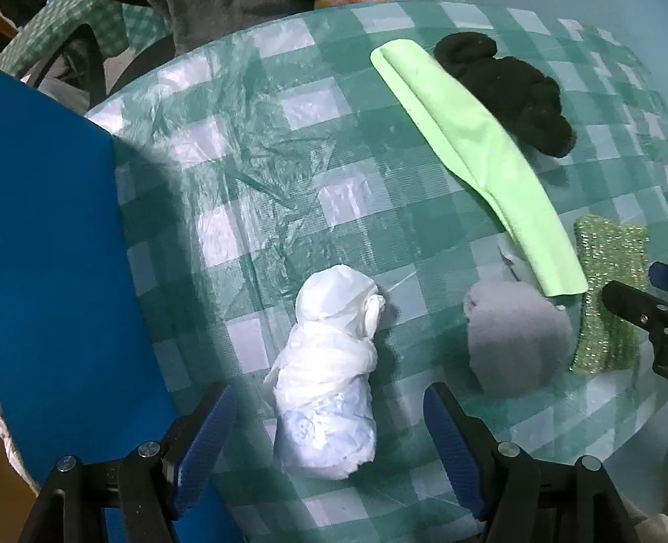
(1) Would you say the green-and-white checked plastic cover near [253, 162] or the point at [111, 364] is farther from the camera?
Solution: the green-and-white checked plastic cover near [253, 162]
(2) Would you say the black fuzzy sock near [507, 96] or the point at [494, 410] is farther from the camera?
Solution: the point at [494, 410]
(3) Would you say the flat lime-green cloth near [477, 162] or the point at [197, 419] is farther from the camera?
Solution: the flat lime-green cloth near [477, 162]
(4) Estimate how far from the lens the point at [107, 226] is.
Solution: 145 mm
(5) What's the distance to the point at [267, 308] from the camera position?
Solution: 159 mm
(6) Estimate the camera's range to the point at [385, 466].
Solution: 156 mm
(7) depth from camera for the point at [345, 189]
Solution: 160 mm
